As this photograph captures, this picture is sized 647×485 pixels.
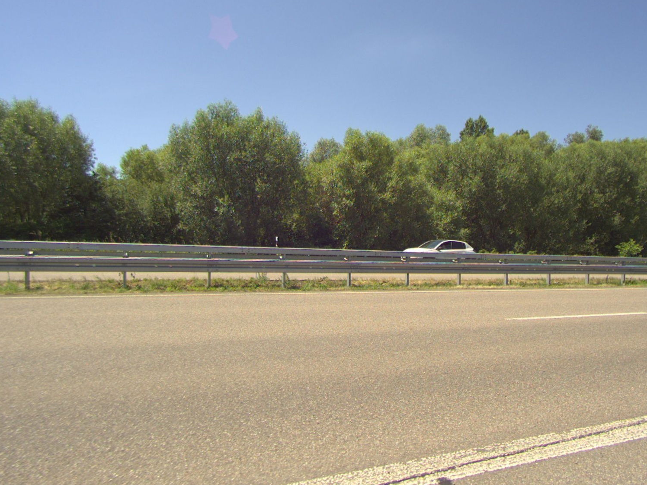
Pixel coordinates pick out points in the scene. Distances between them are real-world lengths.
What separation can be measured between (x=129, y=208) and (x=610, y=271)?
27611 millimetres

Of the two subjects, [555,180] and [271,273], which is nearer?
[271,273]

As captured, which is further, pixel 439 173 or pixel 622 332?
pixel 439 173

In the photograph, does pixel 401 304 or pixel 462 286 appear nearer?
pixel 401 304

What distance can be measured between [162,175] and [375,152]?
680 inches

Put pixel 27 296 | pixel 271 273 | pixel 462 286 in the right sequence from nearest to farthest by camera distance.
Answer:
pixel 27 296
pixel 462 286
pixel 271 273

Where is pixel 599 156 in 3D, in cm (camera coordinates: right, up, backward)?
(2745, 824, -4253)

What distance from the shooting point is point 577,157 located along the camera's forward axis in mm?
46576

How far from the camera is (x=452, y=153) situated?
40047mm

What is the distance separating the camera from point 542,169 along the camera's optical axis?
133 ft

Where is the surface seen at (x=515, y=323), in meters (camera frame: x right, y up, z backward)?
(3.25, -1.32, -7.23)

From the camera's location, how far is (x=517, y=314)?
821 cm

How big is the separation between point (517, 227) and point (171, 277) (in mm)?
33717

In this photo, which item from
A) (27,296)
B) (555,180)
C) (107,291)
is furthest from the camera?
(555,180)

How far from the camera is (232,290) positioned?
9640 millimetres

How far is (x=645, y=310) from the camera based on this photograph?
9.11m

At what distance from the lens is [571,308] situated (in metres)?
8.97

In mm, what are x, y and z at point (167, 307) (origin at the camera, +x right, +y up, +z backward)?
(-2741, -1086, -7442)

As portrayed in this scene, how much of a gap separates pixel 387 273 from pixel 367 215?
54.1 ft

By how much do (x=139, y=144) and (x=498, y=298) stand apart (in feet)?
113

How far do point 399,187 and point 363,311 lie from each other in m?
23.8

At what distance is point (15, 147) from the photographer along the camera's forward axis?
24837 mm

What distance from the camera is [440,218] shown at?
3353 cm
